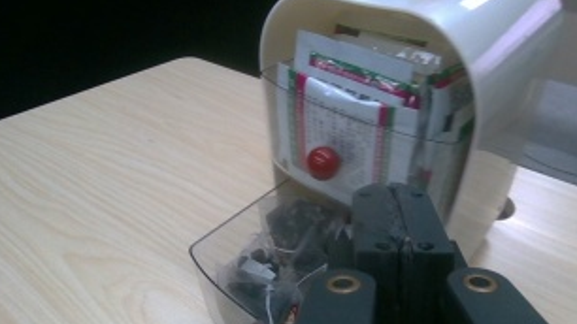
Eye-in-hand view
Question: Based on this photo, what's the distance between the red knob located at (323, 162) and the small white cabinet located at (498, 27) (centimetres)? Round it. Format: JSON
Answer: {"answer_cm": 10}

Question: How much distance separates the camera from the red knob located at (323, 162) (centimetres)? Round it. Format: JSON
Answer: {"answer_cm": 20}

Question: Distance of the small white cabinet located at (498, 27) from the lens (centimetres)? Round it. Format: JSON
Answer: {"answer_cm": 19}

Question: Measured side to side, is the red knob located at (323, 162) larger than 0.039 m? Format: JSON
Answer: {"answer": false}

